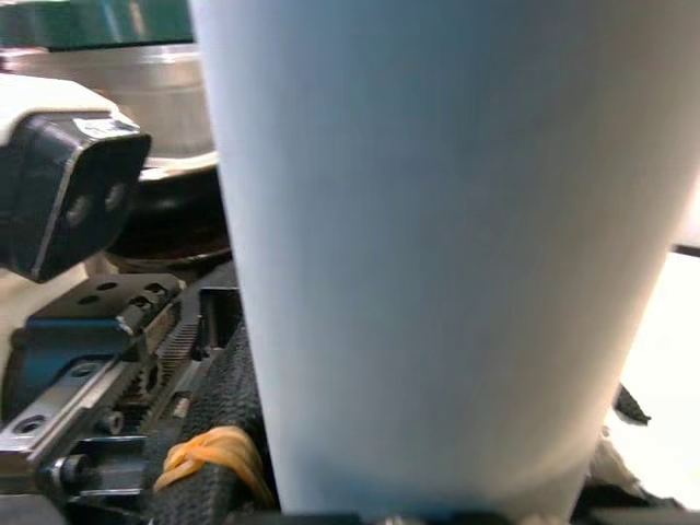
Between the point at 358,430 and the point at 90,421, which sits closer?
the point at 358,430

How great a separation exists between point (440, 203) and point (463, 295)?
0.010 meters

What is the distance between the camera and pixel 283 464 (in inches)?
2.68

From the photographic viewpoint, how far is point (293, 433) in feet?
0.211

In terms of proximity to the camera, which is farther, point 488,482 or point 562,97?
point 488,482

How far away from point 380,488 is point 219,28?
6.1 cm

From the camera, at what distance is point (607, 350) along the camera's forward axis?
5.4 cm

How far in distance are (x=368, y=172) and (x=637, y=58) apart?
2.5 centimetres

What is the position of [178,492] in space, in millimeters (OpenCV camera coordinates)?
(-25, 35, 65)

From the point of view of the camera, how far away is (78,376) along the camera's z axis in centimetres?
11.1

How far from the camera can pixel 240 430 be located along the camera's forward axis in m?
0.070

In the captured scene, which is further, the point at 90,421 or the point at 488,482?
the point at 90,421

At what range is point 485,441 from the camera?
5.6 cm

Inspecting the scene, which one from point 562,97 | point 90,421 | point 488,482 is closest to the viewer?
point 562,97

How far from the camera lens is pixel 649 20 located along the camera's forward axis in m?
0.036

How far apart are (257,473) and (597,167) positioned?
6.3cm

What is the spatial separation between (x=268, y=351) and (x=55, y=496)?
7.6 centimetres

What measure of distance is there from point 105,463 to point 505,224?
0.106 metres

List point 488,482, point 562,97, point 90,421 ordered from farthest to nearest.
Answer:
point 90,421 → point 488,482 → point 562,97

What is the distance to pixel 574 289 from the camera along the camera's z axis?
0.047 m

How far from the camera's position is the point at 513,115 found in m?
0.039

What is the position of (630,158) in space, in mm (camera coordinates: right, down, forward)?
(27, -9, 42)

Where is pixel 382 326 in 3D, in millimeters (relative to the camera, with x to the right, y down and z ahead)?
(4, 8, 50)
